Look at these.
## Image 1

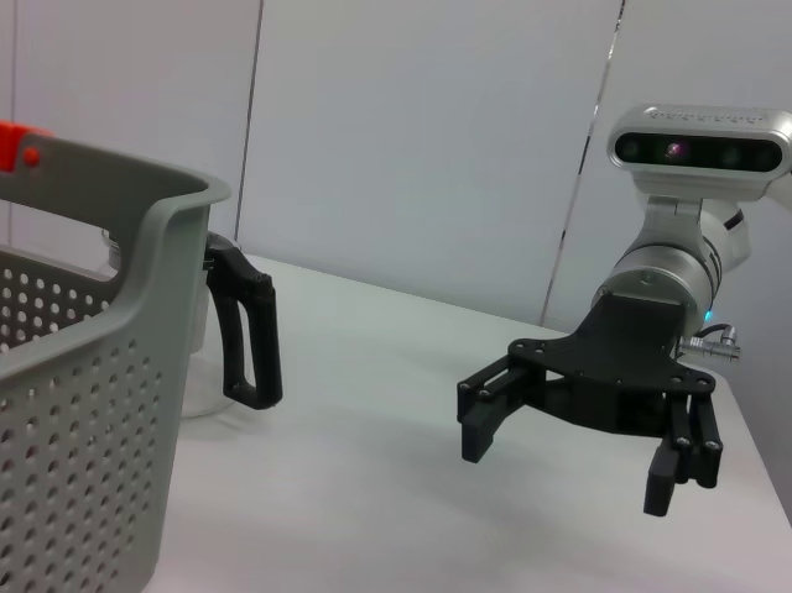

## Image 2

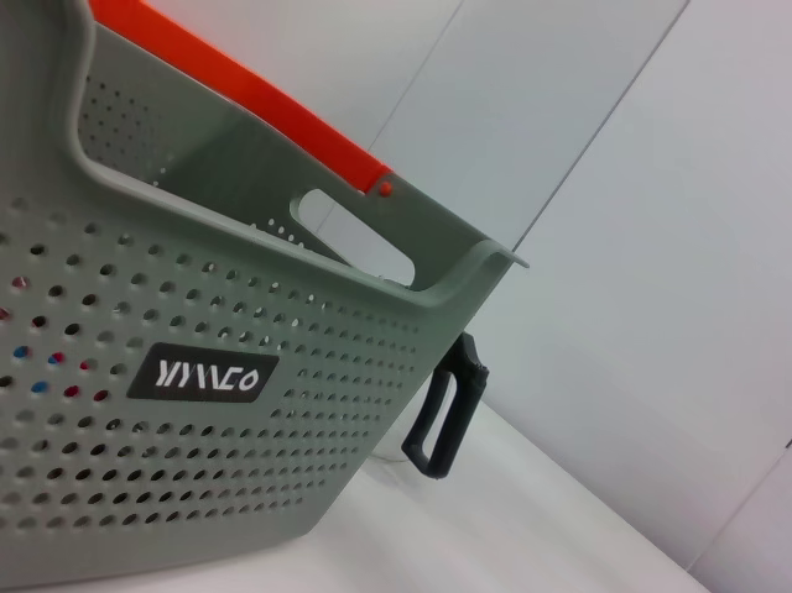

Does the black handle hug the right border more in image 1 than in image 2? no
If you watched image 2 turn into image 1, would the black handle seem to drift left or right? left
